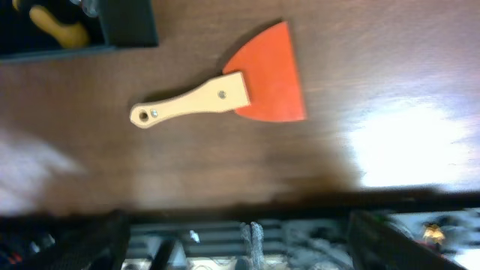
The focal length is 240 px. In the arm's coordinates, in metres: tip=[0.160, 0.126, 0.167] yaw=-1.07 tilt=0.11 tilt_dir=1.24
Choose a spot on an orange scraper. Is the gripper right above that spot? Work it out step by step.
Orange scraper: at (257, 90)
Spot straight below the gripper: (251, 112)
Offset right in the image ≈ 0.006 m
Offset up in the image ≈ 0.023 m
Image right, in the arm's axes = (cos(yaw), sin(yaw)) = (cos(-1.07), sin(-1.07)) = (0.480, -0.877)
Image up, in the arm's axes = (-sin(yaw), cos(yaw)) = (0.877, 0.480)
Move = offset right × image right + offset up × image up = 0.006 × (0.480, -0.877) + 0.023 × (0.877, 0.480) = (0.023, 0.006) m
New position = tip + move = (0.160, 0.126) + (0.023, 0.006) = (0.183, 0.132) m
Length of the move = √(0.023² + 0.006²) = 0.024 m
Lined up (within 0.02 m)? 0.024 ≥ 0.02, so no
